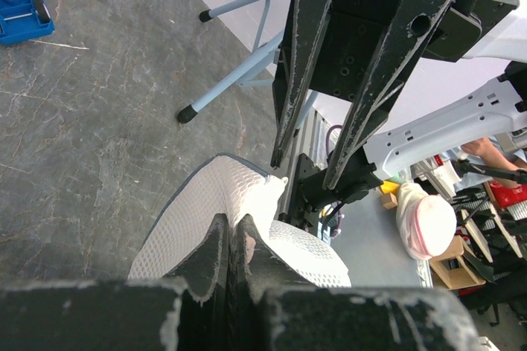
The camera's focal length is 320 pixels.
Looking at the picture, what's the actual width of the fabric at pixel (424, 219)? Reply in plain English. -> I'd put it at 16.1 centimetres.
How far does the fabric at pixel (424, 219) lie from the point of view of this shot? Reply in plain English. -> Approximately 81.1 centimetres.
